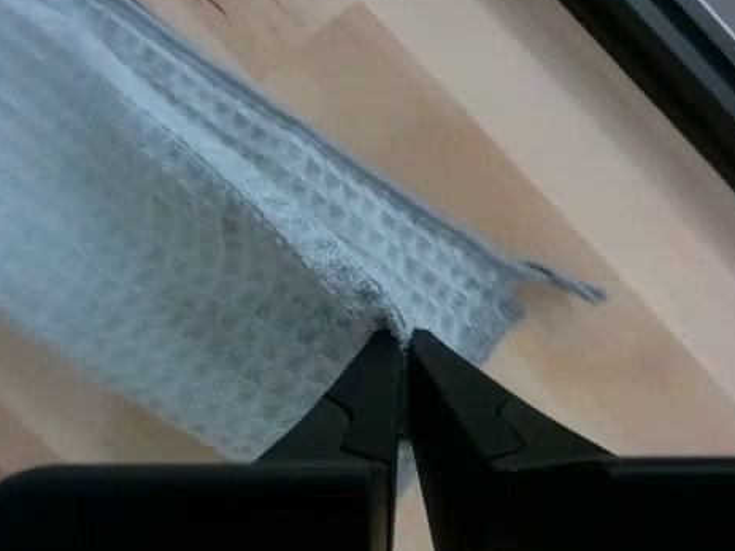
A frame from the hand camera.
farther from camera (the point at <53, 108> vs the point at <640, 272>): point at <640, 272>
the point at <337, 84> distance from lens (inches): 6.5
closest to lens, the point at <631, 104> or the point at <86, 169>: point at <86, 169>
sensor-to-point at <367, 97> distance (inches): 6.5
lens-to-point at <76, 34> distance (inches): 5.9
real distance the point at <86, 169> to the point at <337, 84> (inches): 3.1
